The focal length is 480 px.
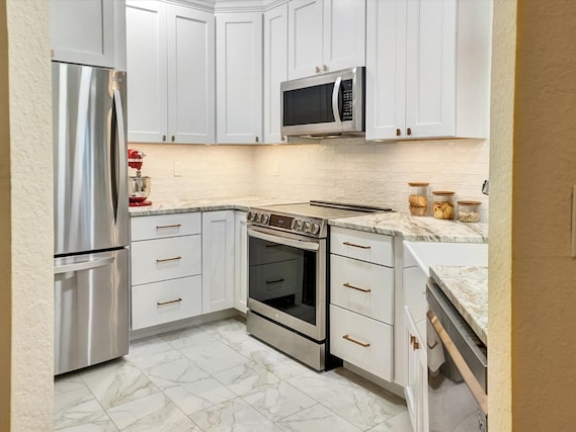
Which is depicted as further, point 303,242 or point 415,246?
point 303,242

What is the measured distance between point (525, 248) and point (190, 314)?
3.01m

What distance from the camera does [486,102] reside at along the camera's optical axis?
8.49 ft

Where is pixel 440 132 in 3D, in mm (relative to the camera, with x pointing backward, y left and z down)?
(-2576, -817, -449)

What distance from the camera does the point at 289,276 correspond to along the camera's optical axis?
306 cm

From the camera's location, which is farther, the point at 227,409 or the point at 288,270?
the point at 288,270

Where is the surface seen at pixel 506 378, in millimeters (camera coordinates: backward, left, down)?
(-802, -363, 271)

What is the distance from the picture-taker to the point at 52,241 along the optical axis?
742 mm

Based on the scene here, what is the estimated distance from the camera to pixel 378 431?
7.31 ft

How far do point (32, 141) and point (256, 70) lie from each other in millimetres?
3236

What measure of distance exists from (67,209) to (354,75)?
73.0 inches

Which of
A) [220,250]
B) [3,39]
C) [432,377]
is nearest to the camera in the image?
[3,39]

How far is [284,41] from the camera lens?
3531 millimetres

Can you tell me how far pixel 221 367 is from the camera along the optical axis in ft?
9.57

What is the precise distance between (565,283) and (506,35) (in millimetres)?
409

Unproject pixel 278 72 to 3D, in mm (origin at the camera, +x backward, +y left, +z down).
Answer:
(-3603, 69, -1081)

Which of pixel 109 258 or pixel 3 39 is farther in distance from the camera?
pixel 109 258

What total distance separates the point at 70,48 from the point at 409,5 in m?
1.92

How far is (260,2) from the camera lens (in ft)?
12.0

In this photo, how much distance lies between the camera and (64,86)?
2588 mm

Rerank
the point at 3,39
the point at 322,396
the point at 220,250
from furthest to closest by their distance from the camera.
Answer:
the point at 220,250 > the point at 322,396 > the point at 3,39

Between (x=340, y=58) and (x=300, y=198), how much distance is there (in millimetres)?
1228

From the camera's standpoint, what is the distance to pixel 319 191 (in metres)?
3.74
